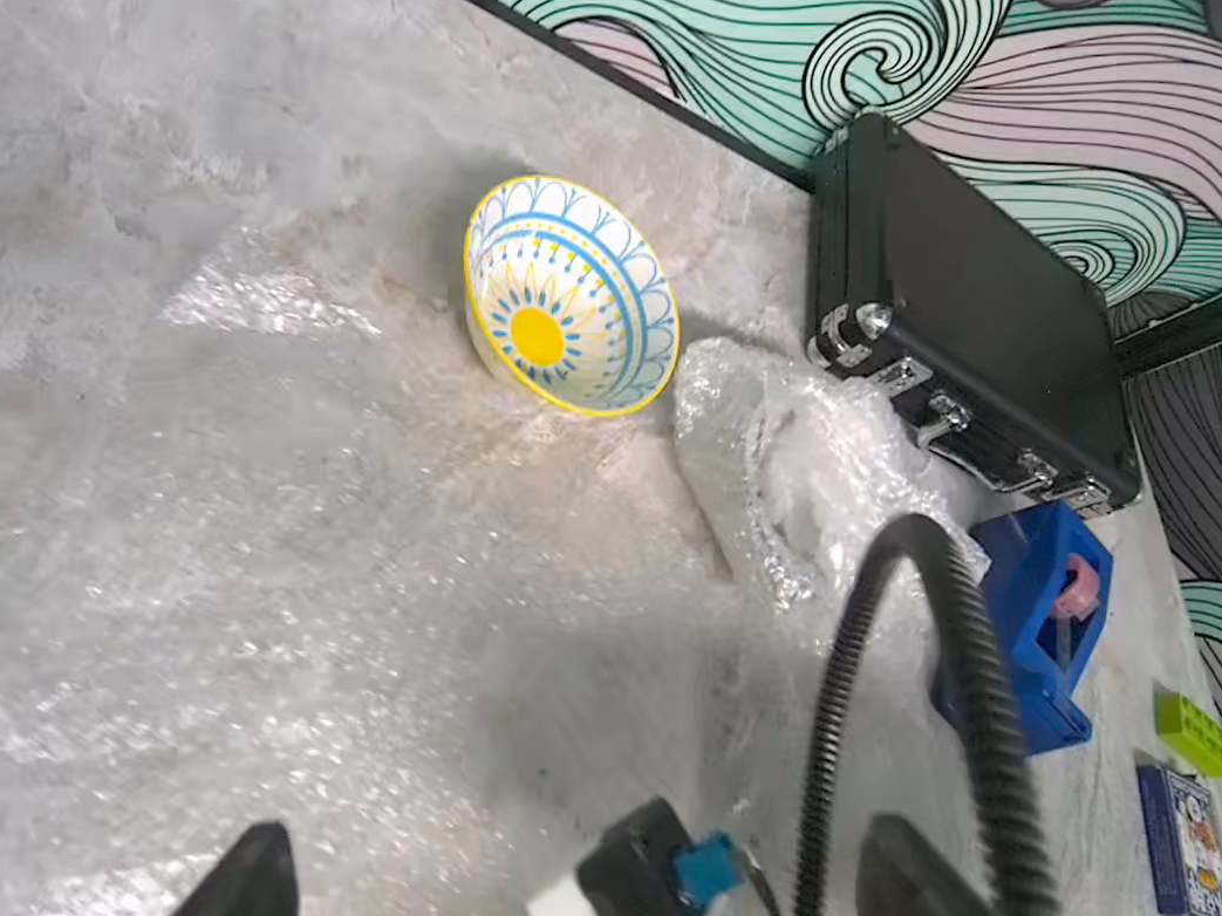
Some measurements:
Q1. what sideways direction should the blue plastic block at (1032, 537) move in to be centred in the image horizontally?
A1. left

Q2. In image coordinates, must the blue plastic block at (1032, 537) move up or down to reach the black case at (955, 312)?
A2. up

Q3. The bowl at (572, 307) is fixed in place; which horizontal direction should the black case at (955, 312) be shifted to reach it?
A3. left

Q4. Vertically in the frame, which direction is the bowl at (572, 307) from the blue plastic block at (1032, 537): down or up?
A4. up

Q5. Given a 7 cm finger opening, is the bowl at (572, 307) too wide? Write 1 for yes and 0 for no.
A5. 1

